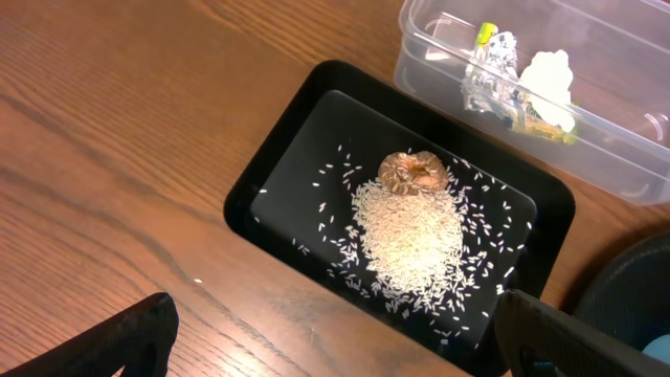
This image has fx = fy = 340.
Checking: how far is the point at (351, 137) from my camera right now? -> The point at (351, 137) sits 345 millimeters from the camera.
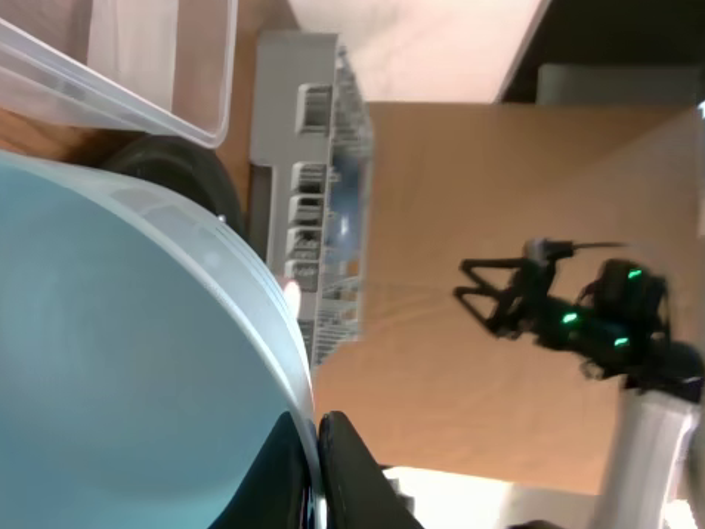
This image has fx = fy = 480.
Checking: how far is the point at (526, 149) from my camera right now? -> The point at (526, 149) sits 1044 millimeters from the camera.
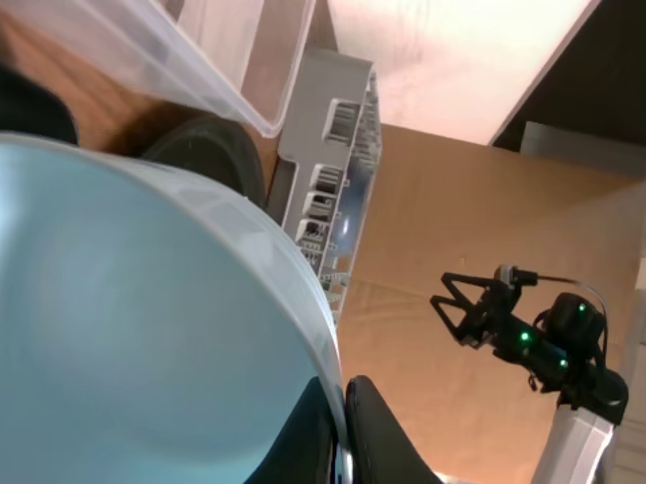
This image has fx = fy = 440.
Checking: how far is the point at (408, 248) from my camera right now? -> The point at (408, 248) sits 1088 millimeters from the camera.
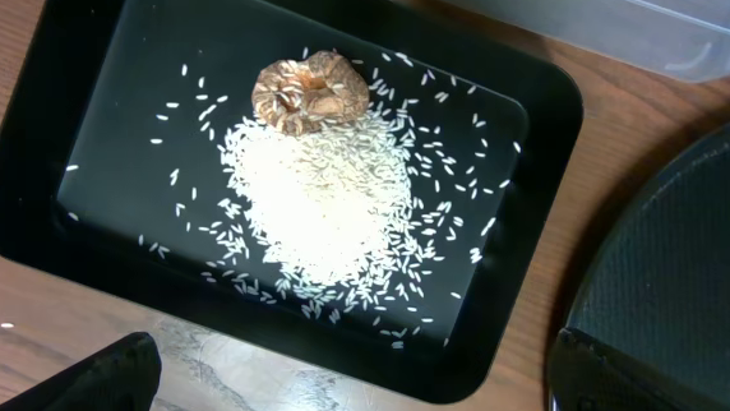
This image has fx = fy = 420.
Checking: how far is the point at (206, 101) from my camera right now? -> The point at (206, 101) sits 238 millimeters from the camera.
